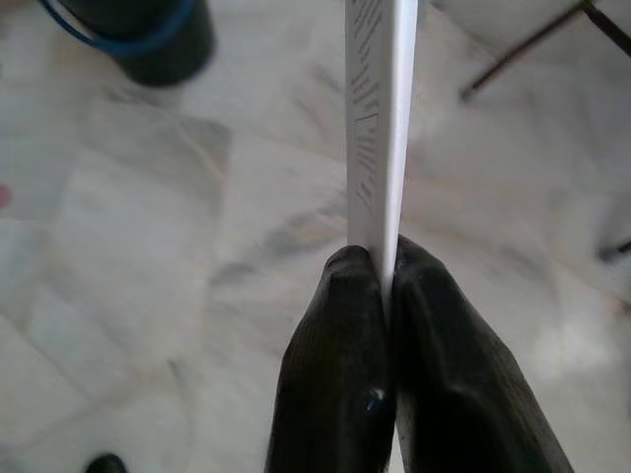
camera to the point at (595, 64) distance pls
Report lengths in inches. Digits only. 35.3
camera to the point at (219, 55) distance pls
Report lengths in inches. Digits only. 35.2
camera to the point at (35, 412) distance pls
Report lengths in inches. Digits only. 29.6
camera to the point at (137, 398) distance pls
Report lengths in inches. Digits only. 28.7
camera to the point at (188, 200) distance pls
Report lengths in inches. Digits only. 32.0
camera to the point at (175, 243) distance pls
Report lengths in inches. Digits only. 31.3
